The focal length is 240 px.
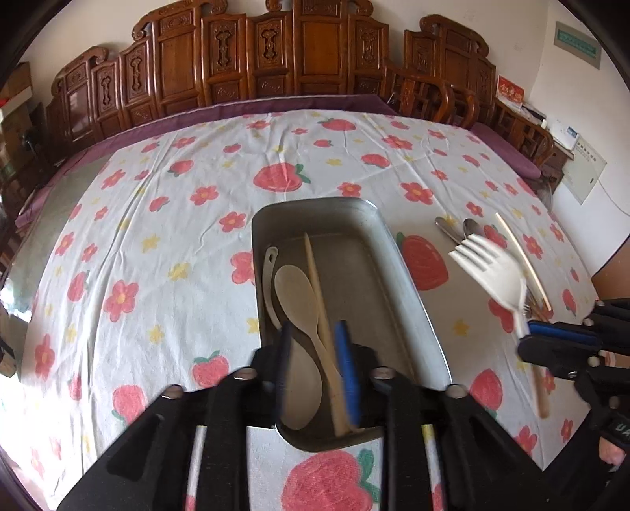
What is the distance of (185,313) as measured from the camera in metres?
0.21

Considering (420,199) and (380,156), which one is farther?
(380,156)

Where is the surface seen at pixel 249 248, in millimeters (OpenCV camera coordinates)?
(-73, -22, 263)

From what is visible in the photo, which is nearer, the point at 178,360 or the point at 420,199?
the point at 178,360

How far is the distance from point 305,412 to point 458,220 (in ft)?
1.06

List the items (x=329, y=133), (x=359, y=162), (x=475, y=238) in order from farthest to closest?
1. (x=329, y=133)
2. (x=359, y=162)
3. (x=475, y=238)

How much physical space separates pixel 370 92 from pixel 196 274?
49.49 inches

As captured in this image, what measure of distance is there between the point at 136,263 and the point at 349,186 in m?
0.31

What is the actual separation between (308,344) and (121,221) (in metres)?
0.34

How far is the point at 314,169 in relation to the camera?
358mm

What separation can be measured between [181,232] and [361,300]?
232mm

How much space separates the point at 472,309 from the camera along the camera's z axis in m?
0.23

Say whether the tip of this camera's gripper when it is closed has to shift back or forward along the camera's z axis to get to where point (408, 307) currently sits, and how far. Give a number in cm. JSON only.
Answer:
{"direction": "forward", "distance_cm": 6.1}

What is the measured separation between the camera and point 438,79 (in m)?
0.56

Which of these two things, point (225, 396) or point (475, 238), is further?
point (475, 238)

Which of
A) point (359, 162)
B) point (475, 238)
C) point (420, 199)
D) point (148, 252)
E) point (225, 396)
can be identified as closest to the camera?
point (225, 396)

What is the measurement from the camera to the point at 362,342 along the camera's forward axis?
0.20m

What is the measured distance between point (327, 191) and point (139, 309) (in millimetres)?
280

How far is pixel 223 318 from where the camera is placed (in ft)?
0.70

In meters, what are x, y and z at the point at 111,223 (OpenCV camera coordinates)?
(-0.328, -0.071, 0.284)

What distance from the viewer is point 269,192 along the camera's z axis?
320 mm

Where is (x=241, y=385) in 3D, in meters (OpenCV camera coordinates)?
(-0.024, 0.039, 0.070)

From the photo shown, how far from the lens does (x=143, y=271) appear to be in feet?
0.78

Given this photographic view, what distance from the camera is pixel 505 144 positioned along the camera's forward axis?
0.87 m

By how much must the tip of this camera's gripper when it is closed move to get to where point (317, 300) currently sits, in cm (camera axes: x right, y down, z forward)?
(0.3, -0.5, 9.0)

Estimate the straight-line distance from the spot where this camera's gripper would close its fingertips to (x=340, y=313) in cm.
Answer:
9.3

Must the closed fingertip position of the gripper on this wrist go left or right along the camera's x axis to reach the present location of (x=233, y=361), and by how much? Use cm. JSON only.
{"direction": "left", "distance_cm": 7.0}
